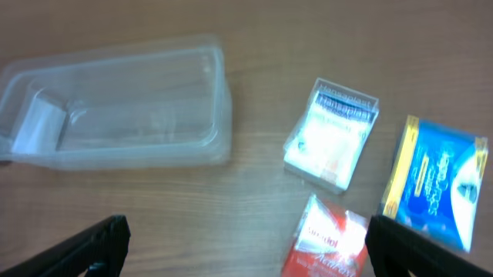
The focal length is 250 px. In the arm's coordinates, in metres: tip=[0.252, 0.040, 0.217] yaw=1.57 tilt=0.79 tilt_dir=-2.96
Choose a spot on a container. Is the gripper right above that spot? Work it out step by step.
Container: at (119, 107)
Where the gripper would land: (276, 228)
Offset right in the image ≈ -0.265 m
Offset up in the image ≈ 0.193 m
Image right, in the arm's axes = (cos(yaw), sin(yaw)) = (cos(1.57), sin(1.57)) = (0.001, 1.000)
Image up, in the arm's axes = (-sin(yaw), cos(yaw)) = (-1.000, 0.001)
Move = offset right × image right + offset up × image up = -0.265 × (0.001, 1.000) + 0.193 × (-1.000, 0.001) = (-0.193, -0.265) m
Target = tip + move = (0.252, 0.040) + (-0.193, -0.265) = (0.059, -0.225) m
Length of the move = √((-0.193)² + (-0.265)²) = 0.328 m
Lined up (within 0.02 m)? 0.328 ≥ 0.02, so no
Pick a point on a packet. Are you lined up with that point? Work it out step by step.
Packet: at (434, 185)
Where the gripper would land: (276, 228)
Offset right in the image ≈ 0.169 m
Offset up in the image ≈ 0.044 m
Image right, in the arm's axes = (cos(yaw), sin(yaw)) = (cos(1.57), sin(1.57)) = (0.001, 1.000)
Image up, in the arm's axes = (-sin(yaw), cos(yaw)) = (-1.000, 0.001)
Move = offset right × image right + offset up × image up = 0.169 × (0.001, 1.000) + 0.044 × (-1.000, 0.001) = (-0.044, 0.169) m
Target = tip + move = (0.252, 0.040) + (-0.044, 0.169) = (0.208, 0.209) m
Length of the move = √((-0.044)² + 0.169²) = 0.175 m
Lined up (within 0.02 m)? 0.175 ≥ 0.02, so no
